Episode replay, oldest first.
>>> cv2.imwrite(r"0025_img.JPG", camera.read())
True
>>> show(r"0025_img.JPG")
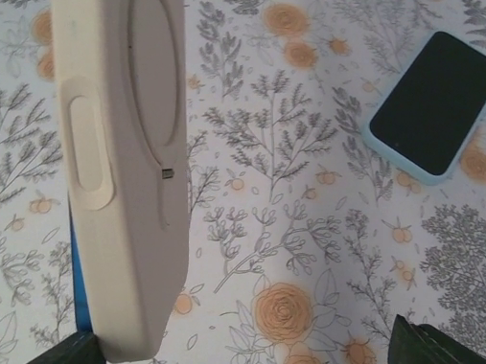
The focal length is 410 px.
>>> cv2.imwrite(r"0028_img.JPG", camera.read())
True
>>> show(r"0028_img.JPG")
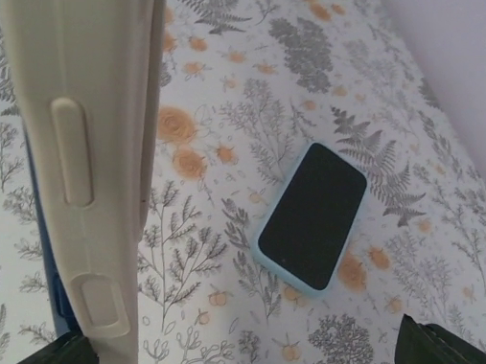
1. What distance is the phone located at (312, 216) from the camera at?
36.7 cm.
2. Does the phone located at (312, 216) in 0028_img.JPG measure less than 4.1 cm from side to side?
No.
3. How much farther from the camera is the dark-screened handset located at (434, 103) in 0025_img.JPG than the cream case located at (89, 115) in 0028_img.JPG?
28.4 cm.
